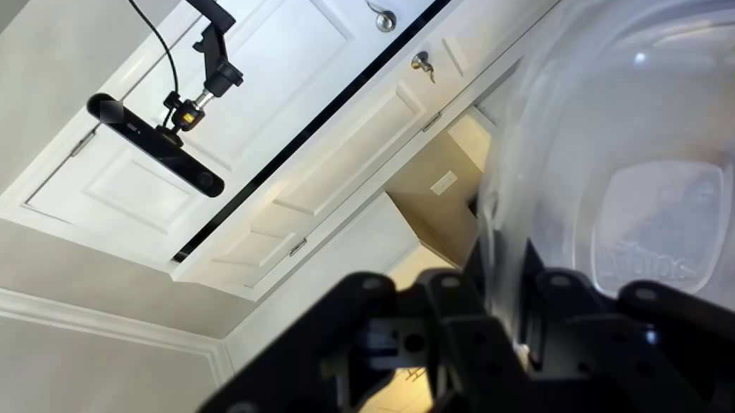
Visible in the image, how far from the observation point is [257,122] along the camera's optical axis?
1649 millimetres

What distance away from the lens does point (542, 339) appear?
12.0 cm

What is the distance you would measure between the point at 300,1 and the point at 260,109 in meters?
0.347

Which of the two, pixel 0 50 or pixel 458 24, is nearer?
pixel 0 50

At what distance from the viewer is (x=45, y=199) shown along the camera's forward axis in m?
1.562

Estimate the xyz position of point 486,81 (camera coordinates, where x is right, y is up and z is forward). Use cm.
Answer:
(45.3, 47.3, 195.1)

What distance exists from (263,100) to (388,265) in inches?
31.04

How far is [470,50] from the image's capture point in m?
1.791

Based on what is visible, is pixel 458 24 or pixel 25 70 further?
pixel 458 24

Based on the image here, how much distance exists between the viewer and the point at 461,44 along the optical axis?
1.735 m

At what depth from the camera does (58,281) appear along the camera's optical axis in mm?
1839

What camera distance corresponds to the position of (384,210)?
2080 millimetres

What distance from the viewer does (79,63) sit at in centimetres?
138.6

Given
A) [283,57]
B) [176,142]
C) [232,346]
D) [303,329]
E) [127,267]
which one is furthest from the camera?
[232,346]

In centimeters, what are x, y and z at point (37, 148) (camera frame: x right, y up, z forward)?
(-89.0, 15.7, 148.4)

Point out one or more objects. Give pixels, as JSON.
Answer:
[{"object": "translucent bluish-clear plastic bowl", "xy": [649, 121]}]

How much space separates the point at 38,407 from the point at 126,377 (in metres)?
0.327

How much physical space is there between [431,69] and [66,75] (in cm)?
102.4
